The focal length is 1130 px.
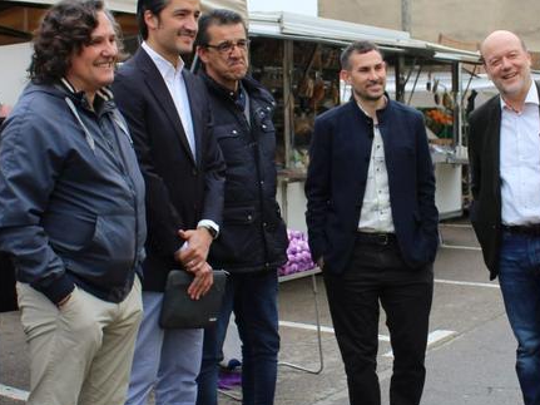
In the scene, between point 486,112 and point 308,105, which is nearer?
point 486,112

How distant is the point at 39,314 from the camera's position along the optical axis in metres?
3.80

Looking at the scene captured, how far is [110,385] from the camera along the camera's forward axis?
159 inches

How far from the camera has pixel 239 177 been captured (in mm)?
4960

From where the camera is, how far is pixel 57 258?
3733 mm

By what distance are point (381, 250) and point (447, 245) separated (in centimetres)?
958

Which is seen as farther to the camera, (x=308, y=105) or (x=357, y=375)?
(x=308, y=105)

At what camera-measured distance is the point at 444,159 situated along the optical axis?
15.7m

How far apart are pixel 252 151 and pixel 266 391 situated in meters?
1.12

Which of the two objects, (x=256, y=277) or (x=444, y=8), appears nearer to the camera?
(x=256, y=277)

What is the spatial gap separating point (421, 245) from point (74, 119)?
209 centimetres

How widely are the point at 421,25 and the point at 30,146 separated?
35.9 meters

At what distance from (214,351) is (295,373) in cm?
240

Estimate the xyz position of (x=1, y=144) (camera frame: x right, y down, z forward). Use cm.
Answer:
(-89, -19, 384)

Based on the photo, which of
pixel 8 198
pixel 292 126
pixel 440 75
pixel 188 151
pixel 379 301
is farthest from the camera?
pixel 440 75

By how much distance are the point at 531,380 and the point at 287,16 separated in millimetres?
6359

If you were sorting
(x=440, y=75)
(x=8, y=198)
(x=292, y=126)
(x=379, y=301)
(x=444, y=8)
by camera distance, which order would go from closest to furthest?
(x=8, y=198) < (x=379, y=301) < (x=292, y=126) < (x=440, y=75) < (x=444, y=8)

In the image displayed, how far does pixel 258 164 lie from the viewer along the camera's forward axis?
502 cm

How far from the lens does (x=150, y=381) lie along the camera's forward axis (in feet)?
14.8

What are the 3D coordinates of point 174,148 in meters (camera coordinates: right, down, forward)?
(-0.38, -0.22, 4.61)

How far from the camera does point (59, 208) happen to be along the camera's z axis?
12.7ft

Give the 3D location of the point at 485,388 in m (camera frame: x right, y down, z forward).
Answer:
(1.32, 1.14, 6.86)

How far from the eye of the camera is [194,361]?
15.4 feet
